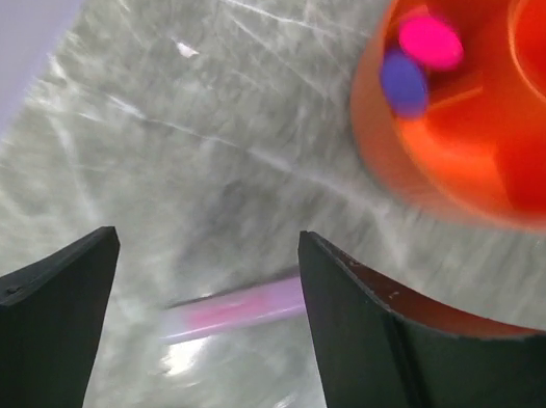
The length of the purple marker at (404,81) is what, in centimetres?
Approximately 2.7 centimetres.
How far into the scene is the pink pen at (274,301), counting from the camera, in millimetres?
274 millimetres, roughly.
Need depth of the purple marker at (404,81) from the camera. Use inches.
The purple marker at (404,81) sits about 6.1 inches away.
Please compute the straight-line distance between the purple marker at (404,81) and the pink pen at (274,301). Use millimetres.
Approximately 170 millimetres.
